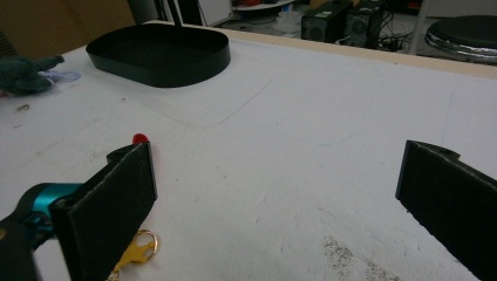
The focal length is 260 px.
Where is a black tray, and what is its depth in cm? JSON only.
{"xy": [164, 55], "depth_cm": 46.3}
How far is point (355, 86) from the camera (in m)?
0.313
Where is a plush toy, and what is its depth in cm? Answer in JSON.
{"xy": [22, 80], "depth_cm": 37.8}
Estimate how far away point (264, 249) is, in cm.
17.2
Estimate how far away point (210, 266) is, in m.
0.168
